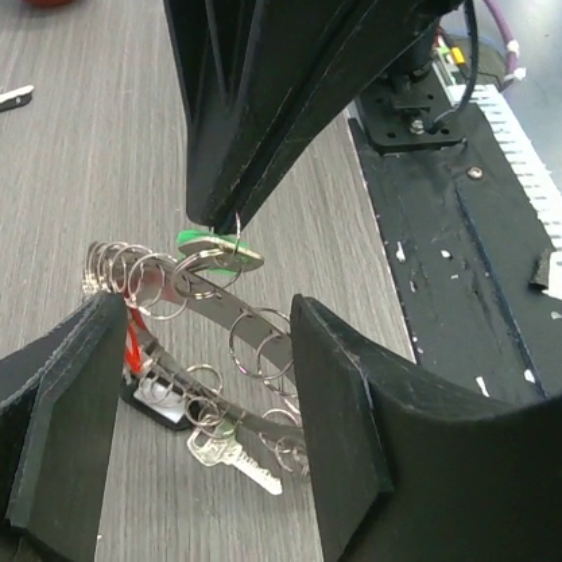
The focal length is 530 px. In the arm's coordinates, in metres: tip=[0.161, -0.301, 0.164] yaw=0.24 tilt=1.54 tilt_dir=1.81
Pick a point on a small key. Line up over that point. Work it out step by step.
Small key: at (210, 450)
Spot straight below the gripper: (236, 459)
Gap right in the picture ≈ -0.013 m
Gap up in the picture ≈ 0.004 m
Picture right, in the arm's axes = (cos(yaw), sin(yaw)) = (cos(0.24), sin(0.24)) = (0.971, 0.238)
Picture up, in the arm's axes = (-sin(yaw), cos(yaw)) = (-0.238, 0.971)
Move = gap right · picture right + gap up · picture up = -0.013 · (0.971, 0.238) + 0.004 · (-0.238, 0.971) = (-0.014, 0.001) m
Target = tip + move = (0.161, -0.301) + (-0.014, 0.001) = (0.147, -0.300) m
Length of the move = √((-0.014)² + 0.001²) = 0.014 m
Lined up before the move (within 0.02 m)? 0.014 < 0.02, so yes
